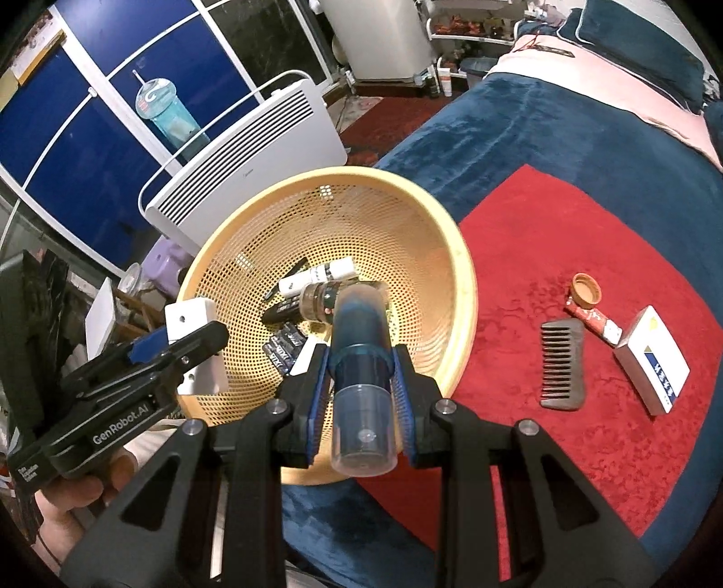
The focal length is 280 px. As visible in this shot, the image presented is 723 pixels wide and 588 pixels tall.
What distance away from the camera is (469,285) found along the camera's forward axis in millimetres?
163

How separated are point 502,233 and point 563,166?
0.190m

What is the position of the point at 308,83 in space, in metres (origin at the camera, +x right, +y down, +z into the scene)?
(-0.167, -0.719, 0.773)

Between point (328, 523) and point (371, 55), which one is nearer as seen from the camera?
point (328, 523)

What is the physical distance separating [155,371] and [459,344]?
0.537 ft

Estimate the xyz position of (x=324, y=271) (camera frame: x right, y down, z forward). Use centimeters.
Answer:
(-3.4, -1.8, 29.8)

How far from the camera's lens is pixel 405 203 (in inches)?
8.79

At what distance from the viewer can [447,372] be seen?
0.145 m

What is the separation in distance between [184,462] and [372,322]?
0.091 meters

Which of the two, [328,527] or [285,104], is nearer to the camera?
[328,527]

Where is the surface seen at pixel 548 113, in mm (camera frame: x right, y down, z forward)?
(382, -347, 368)

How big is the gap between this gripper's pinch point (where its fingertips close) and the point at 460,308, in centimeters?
7.2

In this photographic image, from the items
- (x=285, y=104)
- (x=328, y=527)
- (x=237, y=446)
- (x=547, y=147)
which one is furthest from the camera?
(x=285, y=104)

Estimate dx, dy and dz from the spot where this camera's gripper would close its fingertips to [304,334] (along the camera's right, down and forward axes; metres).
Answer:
(-0.056, 0.012, 0.160)

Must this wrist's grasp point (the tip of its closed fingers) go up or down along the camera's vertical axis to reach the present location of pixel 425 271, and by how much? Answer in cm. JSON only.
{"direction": "up", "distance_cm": 5.1}

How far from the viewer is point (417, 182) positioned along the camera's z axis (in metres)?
0.354

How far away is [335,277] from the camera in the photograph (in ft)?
0.958

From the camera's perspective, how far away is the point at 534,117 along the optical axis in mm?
370

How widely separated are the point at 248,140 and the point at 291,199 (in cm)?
72.0

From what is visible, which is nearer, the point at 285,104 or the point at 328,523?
the point at 328,523

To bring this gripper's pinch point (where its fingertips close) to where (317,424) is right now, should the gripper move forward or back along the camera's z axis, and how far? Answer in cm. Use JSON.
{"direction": "back", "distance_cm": 4.9}

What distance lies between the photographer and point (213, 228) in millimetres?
930

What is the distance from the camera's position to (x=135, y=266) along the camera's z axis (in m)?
1.125

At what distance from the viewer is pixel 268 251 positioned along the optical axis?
0.312m

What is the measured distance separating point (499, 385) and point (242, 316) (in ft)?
0.923

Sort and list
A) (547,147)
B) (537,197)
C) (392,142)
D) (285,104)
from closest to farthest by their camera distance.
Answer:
1. (537,197)
2. (547,147)
3. (285,104)
4. (392,142)

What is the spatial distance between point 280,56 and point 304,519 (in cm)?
203.7
